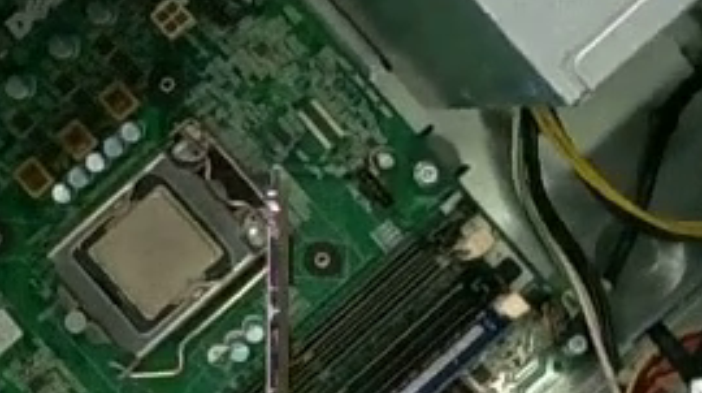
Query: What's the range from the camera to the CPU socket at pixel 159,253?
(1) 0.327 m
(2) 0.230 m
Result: 1
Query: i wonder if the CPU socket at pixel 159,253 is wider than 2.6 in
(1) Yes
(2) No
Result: 2
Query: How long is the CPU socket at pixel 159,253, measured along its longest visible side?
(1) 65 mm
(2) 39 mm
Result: 1
